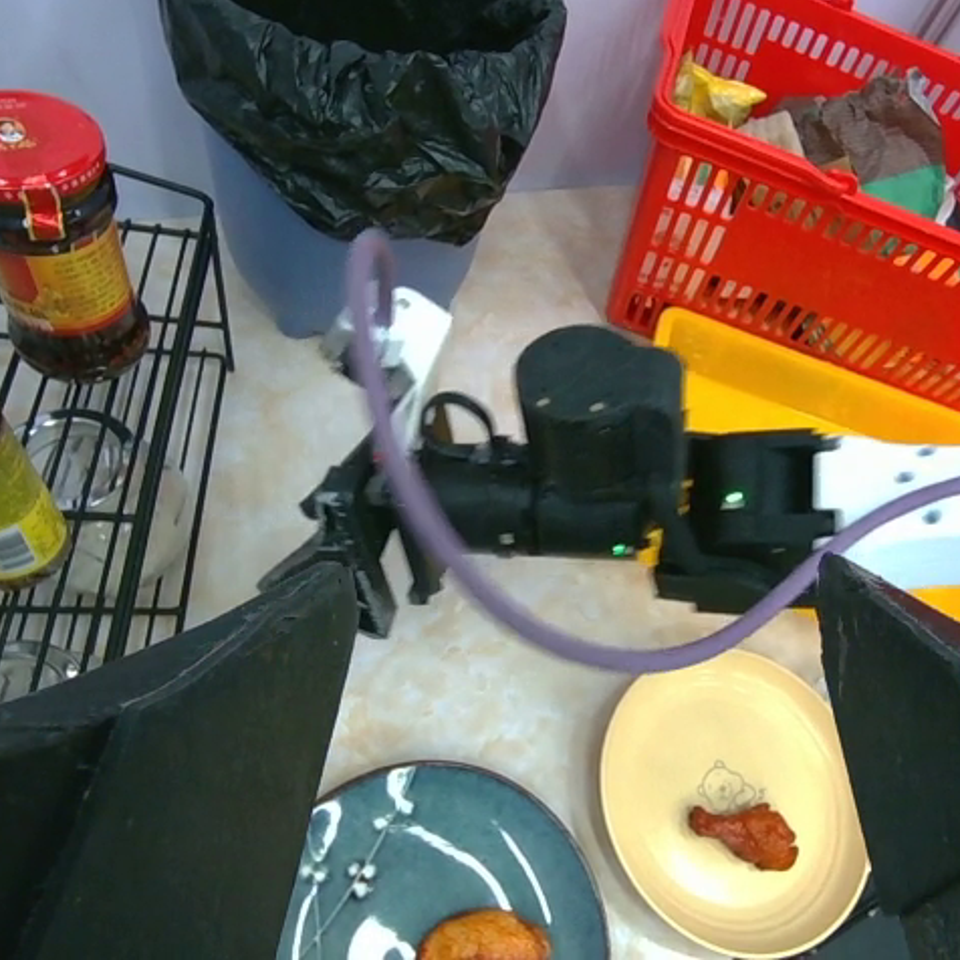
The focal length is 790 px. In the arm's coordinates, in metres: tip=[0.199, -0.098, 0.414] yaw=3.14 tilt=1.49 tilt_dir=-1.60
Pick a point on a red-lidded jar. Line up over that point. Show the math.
Red-lidded jar: at (13, 154)
Going straight down, the gripper lands at: (406, 883)
Gap right in the picture ~ -0.214 m
Gap up in the picture ~ 0.226 m
Picture right, in the arm's axes = (cos(yaw), sin(yaw)) = (cos(3.14), sin(3.14)) = (-1.000, 0.002)
Picture up, in the arm's axes = (-sin(yaw), cos(yaw)) = (-0.002, -1.000)
Move = gap right * picture right + gap up * picture up = -0.214 * (-1.000, 0.002) + 0.226 * (-0.002, -1.000) = (0.214, -0.226) m
Target = tip + move = (0.199, -0.098) + (0.214, -0.226) = (0.413, -0.324) m
Distance to move = sqrt(0.214**2 + (-0.226)**2) = 0.311 m
Lined up already (within 0.02 m)? 0.311 >= 0.02, so no
